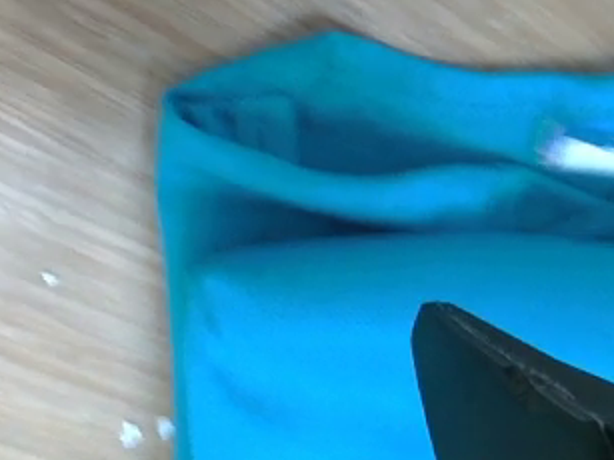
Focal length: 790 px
Operator: More than 90mm between the camera and point (x=485, y=391)?
(A) No
(B) Yes
Robot: B
Operator: Say whether point (x=501, y=389) sits closer to the lens than point (x=329, y=17) does.
(A) Yes
(B) No
Robot: A
Operator: Is point (x=65, y=389) more distant from the camera than 100mm?
(A) No
(B) Yes
Robot: B
